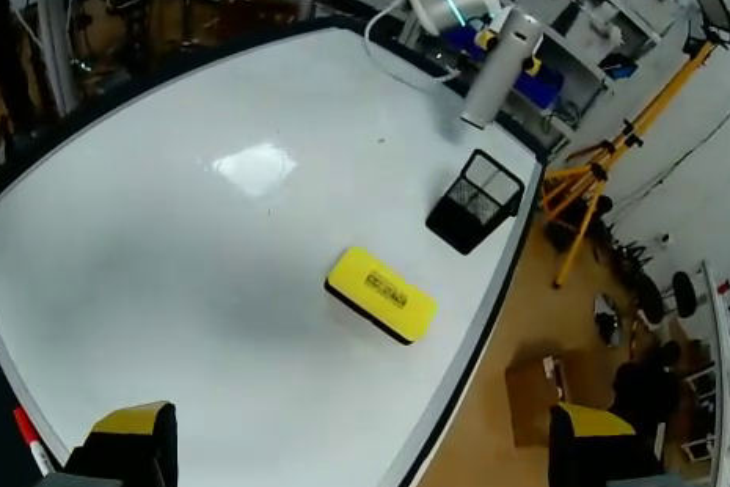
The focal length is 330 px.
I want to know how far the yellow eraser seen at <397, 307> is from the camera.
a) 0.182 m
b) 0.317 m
b
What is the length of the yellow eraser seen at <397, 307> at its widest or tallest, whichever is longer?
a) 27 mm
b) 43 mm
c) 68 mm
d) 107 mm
d
